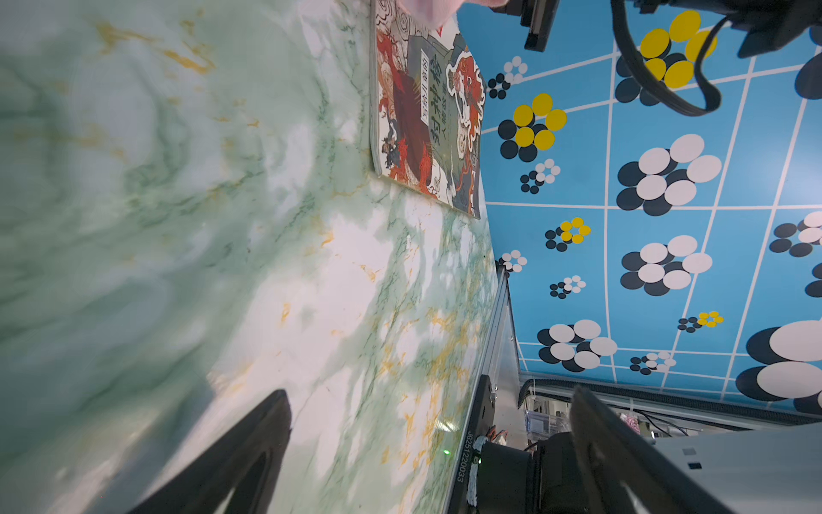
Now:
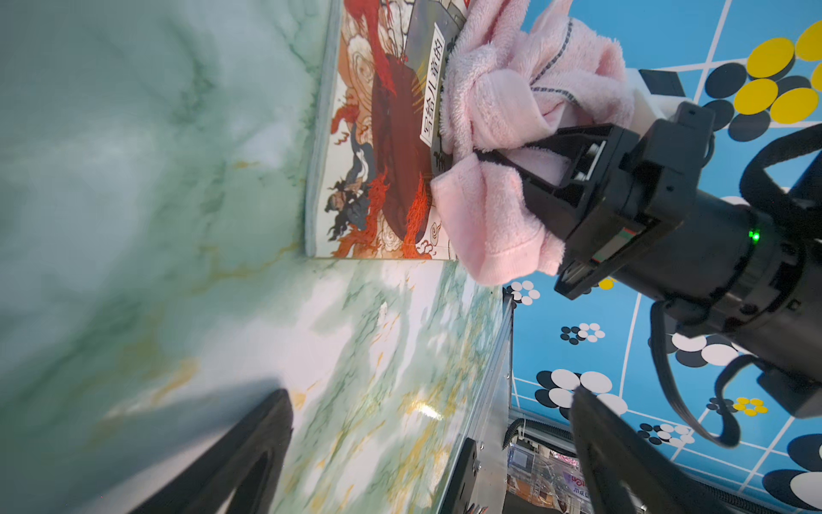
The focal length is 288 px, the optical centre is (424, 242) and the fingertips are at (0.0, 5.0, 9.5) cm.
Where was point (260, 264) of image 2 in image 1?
[351, 191]
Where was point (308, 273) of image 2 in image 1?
[369, 202]
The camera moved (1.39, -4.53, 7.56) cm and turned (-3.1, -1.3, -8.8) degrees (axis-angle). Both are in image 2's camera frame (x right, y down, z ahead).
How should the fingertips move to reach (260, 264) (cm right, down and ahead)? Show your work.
In image 1: (351, 191)
Lens distortion: small
Without the rotation = (351, 191) rotated by (3.1, 1.3, 8.8) degrees = (367, 165)
Disparity in x = 367 - 260 = 107 px
Pixels from centre = 367 - 424 = -57 px
Depth = (focal length * move right - pixels from centre * move ahead) / disparity = (288 * 1.39 - (-57) * 7.56) / 107 = (400.32 - (-430.92)) / 107 = 831.24 / 107 = 7.8 cm
Right of the camera = (x - centre x) * depth / focal length = (260 - 424) * 7.8 / 288 = -4.4 cm
Down from the camera = (y - centre y) * depth / focal length = (264 - 242) * 7.8 / 288 = 0.6 cm
From the fingertips = (right, down, depth) - fingertips = (-4.4, 0.6, 7.8) - (0.0, 5.0, 9.5) = (-4.4, -4.4, -1.7) cm
Between the fingers? no
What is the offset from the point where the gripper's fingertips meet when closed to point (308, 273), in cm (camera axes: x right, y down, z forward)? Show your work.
In image 1: (369, 202)
Lens distortion: small
Without the rotation = (369, 202) rotated by (3.1, 1.3, 8.8) degrees = (383, 179)
Disparity in y = 179 - 273 = -94 px
Pixels from centre = 179 - 242 = -63 px
Depth = (focal length * move down - pixels from centre * move ahead) / disparity = (288 * (-4.53) - (-63) * 7.56) / (-94) = (-1304.64 - (-476.28)) / (-94) = -828.36 / (-94) = 8.8 cm
Right of the camera = (x - centre x) * depth / focal length = (308 - 424) * 8.8 / 288 = -3.5 cm
Down from the camera = (y - centre y) * depth / focal length = (273 - 242) * 8.8 / 288 = 0.9 cm
From the fingertips = (right, down, depth) - fingertips = (-3.5, 0.9, 8.8) - (0.0, 5.0, 9.5) = (-3.5, -4.1, -0.7) cm
Between the fingers? no
